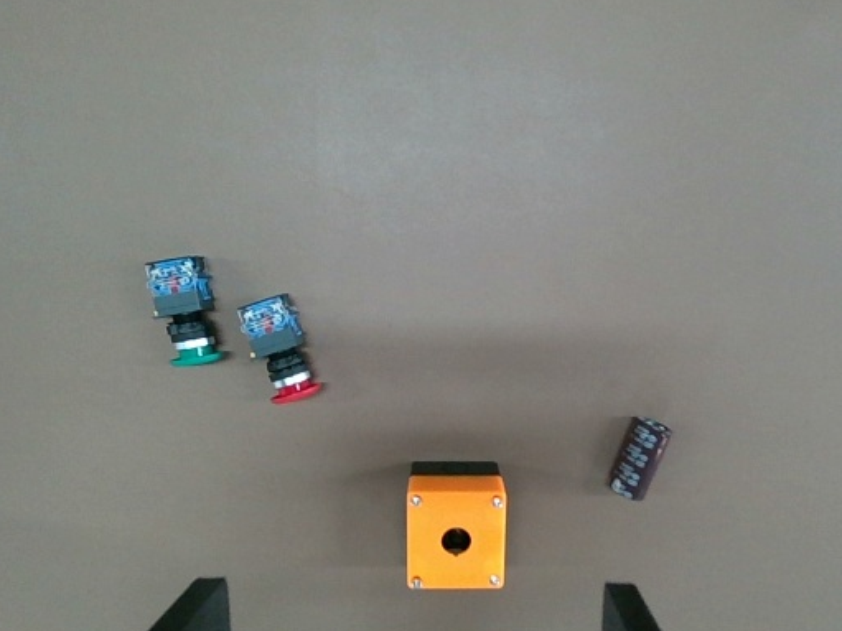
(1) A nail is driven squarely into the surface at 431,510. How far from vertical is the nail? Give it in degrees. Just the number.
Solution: 3
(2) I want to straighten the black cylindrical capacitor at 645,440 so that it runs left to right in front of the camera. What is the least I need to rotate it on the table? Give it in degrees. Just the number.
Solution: 71
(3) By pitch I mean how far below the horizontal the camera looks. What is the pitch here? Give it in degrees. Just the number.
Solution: 82
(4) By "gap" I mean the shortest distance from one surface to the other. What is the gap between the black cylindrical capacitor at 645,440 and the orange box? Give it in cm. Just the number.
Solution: 9.3
